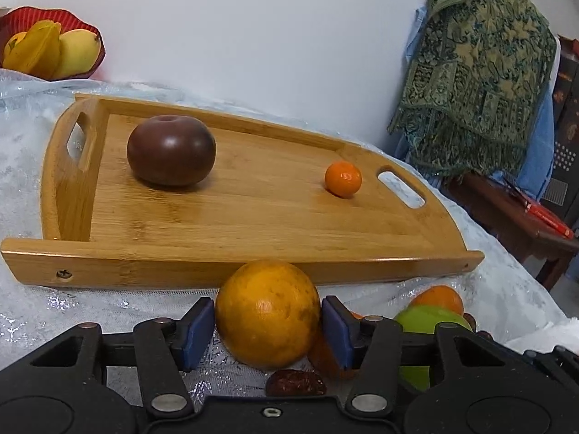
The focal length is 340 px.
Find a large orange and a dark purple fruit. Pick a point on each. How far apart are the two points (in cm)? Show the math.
Large orange: at (266, 308), depth ≈ 13.3 cm
Dark purple fruit: at (170, 151), depth ≈ 22.2 cm
Gap across the image ≈ 10.6 cm
Depth gap = 22.2 - 13.3 = 8.9 cm
Distance = √(gap across the image² + depth gap²) = √(10.6² + 8.9²) = 13.8 cm
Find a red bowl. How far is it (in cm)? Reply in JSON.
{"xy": [17, 20], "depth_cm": 38.1}
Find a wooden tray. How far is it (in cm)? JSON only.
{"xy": [111, 231], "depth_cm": 18.5}
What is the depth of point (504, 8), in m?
0.667
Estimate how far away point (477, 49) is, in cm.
67.6
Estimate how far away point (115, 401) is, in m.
0.056
